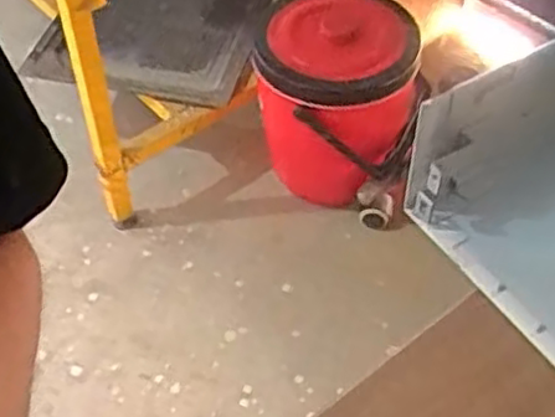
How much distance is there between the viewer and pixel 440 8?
1556 mm

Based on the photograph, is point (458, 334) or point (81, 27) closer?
point (458, 334)

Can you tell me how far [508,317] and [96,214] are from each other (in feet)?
3.189

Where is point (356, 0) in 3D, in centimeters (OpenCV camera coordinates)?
(12.2, -32.0, 124.0)

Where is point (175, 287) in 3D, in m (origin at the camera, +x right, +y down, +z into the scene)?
(-0.150, 0.116, 1.196)

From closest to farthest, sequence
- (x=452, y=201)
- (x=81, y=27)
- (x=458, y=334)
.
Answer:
1. (x=458, y=334)
2. (x=452, y=201)
3. (x=81, y=27)

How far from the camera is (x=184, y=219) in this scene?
4.248 feet

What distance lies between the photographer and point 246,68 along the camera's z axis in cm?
121.7

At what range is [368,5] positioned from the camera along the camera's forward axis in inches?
48.43

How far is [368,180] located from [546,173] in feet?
2.711

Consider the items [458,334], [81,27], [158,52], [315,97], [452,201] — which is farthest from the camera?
[158,52]

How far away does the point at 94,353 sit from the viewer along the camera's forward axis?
1.139 meters

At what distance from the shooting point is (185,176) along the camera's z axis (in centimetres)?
134.4

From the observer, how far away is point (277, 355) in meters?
1.129

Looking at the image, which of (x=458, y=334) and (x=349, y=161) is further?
(x=349, y=161)

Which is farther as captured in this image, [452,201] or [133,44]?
[133,44]

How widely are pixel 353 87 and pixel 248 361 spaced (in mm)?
407

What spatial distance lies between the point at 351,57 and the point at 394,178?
0.680 feet

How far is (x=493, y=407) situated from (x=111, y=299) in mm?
934

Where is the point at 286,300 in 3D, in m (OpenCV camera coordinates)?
(0.013, 0.136, 1.189)

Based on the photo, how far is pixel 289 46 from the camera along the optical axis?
1.099 m

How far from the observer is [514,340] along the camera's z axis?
1.097 feet

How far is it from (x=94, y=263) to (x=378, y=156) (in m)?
0.460
